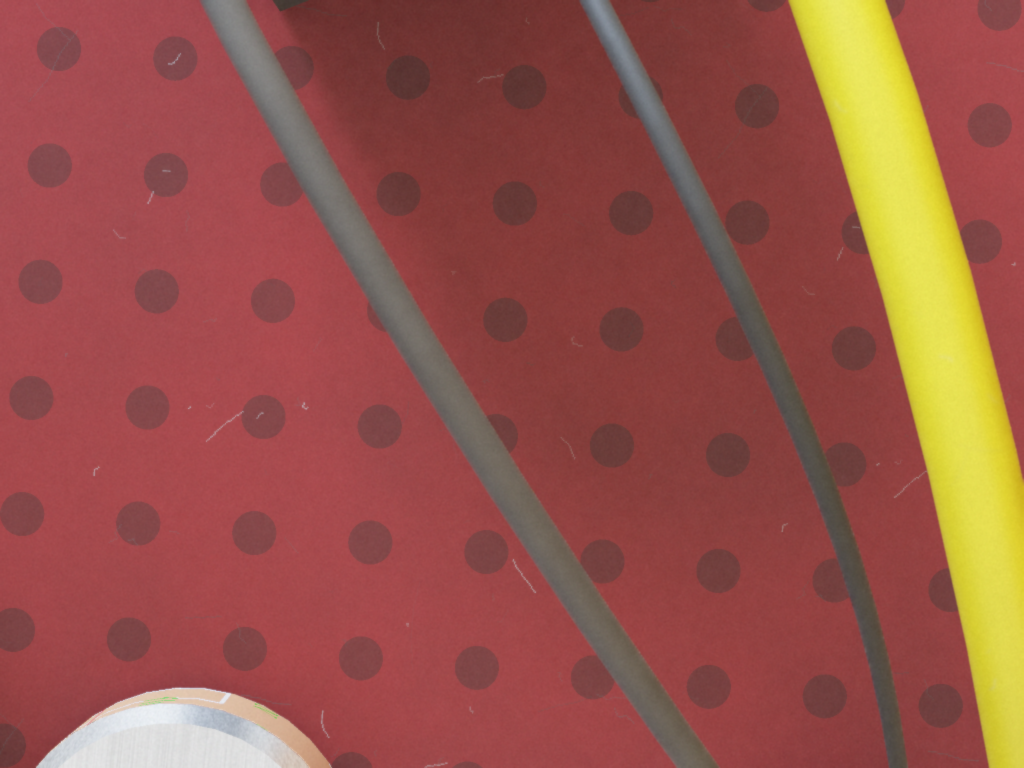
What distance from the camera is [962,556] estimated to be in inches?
12.92

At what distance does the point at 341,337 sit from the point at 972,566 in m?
0.294

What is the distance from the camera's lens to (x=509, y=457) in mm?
324

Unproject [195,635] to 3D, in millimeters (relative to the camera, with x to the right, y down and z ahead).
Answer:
(-80, 63, 600)

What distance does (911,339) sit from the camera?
0.323 metres

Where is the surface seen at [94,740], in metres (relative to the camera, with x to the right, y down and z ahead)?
(-0.099, 0.084, 0.566)

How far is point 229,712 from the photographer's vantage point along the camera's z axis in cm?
57.0

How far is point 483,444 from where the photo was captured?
320mm

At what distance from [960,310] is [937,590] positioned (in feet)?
0.947

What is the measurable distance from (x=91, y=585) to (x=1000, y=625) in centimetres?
32.2

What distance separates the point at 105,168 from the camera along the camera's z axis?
1.964 feet

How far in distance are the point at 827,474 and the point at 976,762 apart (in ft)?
0.902

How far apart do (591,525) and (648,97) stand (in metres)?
0.289

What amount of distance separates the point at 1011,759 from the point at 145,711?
28.2 centimetres

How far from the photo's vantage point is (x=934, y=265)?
32.1cm

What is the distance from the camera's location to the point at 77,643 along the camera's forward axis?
0.600 m

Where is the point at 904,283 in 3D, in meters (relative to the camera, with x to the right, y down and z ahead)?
(0.053, -0.014, 0.322)

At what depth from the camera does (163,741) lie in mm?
565
